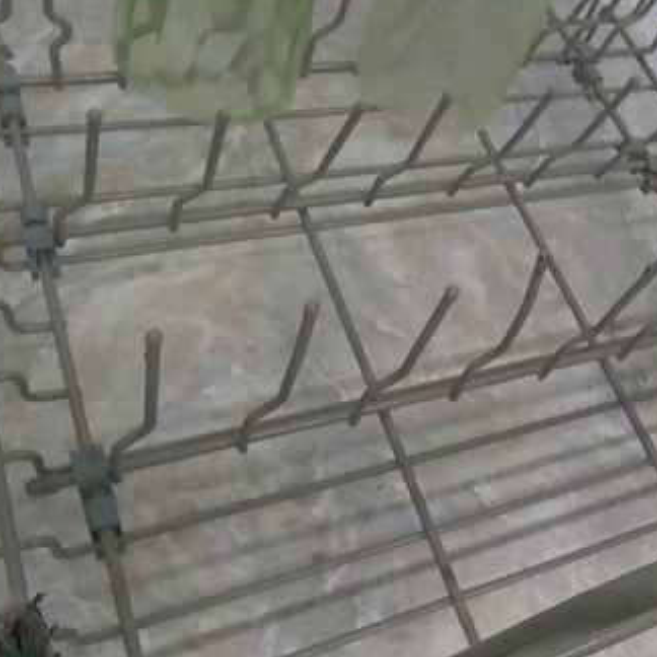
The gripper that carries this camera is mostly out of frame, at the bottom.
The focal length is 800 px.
- How much do the fingers need to go left or right to get in line with the dish rack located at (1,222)?
1: 184 mm to the left
2: 184 mm to the right
- 1: 184 mm to the left
- How far should the end effector advance along its axis to be level with the dish rack?
1: 259 mm
2: 546 mm
3: 1148 mm
- 1: 259 mm
